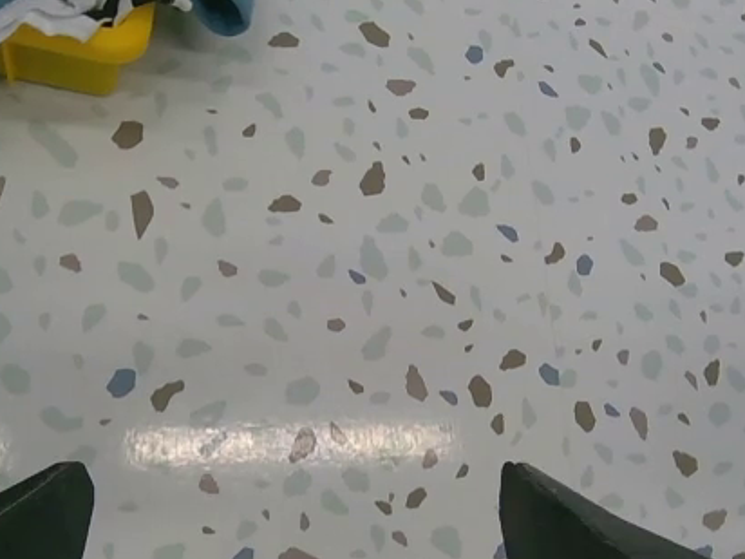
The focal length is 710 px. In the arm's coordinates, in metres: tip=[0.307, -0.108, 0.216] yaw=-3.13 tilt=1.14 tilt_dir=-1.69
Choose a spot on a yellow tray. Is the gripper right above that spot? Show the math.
Yellow tray: pixel (85, 66)
Spot straight below the gripper: (184, 525)
Gap right in the picture ≈ -0.065 m
Gap up in the picture ≈ 0.217 m
Picture right, in the arm's axes = (cos(yaw), sin(yaw)) = (cos(-3.13), sin(-3.13)) = (-1.000, -0.012)
Picture up, in the arm's axes = (-sin(yaw), cos(yaw)) = (0.012, -1.000)
Move = gap right × picture right + gap up × picture up = -0.065 × (-1.000, -0.012) + 0.217 × (0.012, -1.000) = (0.068, -0.216) m
Goal = tip + move = (0.307, -0.108) + (0.068, -0.216) = (0.375, -0.324) m
Length of the move = √(0.068² + (-0.216)²) = 0.226 m
Lined up (within 0.02 m)? 0.226 ≥ 0.02, so no
